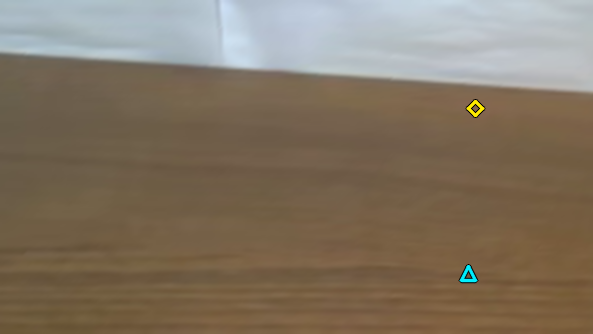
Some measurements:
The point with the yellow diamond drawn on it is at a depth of 58.8 cm.
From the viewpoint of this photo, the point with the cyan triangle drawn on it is 40.4 cm away.
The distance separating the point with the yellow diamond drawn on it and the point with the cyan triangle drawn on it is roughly 21.7 cm.
